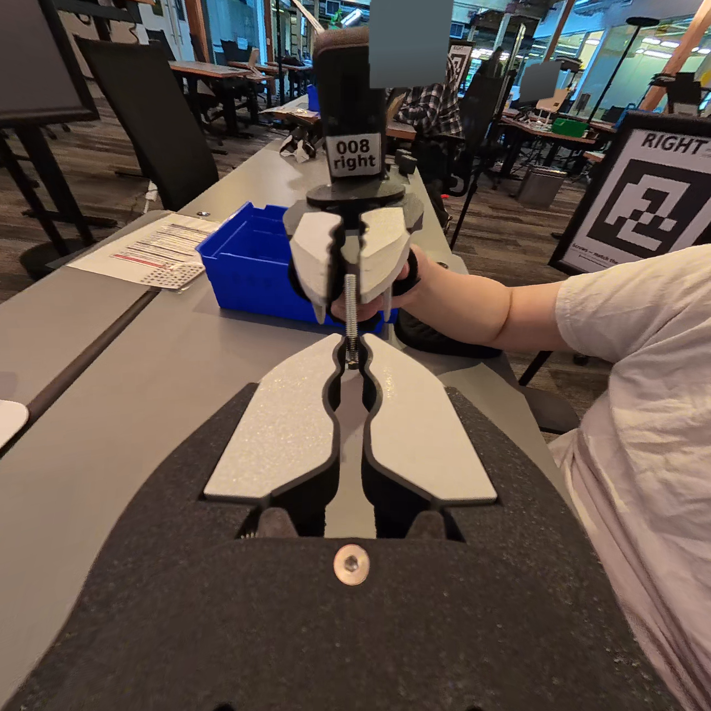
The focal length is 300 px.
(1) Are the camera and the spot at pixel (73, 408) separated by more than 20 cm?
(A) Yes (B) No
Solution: (A)
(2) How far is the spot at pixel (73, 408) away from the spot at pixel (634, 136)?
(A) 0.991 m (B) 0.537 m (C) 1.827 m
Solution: (A)
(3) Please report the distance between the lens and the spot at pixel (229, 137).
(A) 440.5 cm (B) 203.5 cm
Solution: (A)
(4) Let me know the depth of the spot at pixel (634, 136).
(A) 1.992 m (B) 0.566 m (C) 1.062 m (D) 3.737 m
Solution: (B)
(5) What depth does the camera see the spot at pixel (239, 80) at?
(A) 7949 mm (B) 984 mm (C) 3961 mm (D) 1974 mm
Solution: (C)
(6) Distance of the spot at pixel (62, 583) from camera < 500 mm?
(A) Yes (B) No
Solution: (A)
